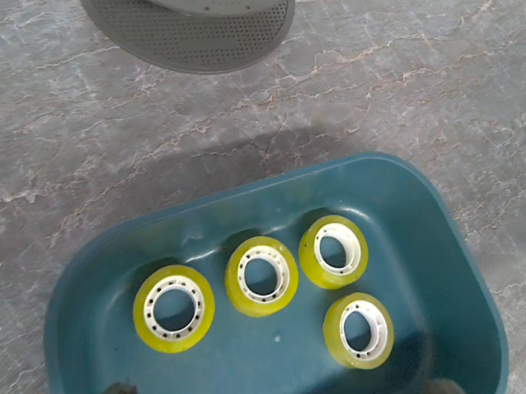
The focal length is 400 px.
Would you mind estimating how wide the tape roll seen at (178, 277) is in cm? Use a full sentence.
The span of the tape roll seen at (178, 277) from edge to edge is 4.8 cm.

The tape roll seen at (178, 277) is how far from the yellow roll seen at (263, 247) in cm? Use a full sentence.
The estimated distance from the tape roll seen at (178, 277) to the yellow roll seen at (263, 247) is 5.9 cm.

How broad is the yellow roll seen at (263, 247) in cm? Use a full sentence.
The breadth of the yellow roll seen at (263, 247) is about 5.0 cm.

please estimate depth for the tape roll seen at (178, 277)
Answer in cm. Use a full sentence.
The z-distance from the camera to the tape roll seen at (178, 277) is 25.6 cm.

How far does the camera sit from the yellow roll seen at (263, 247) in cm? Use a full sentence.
The yellow roll seen at (263, 247) has a depth from the camera of 27.7 cm.

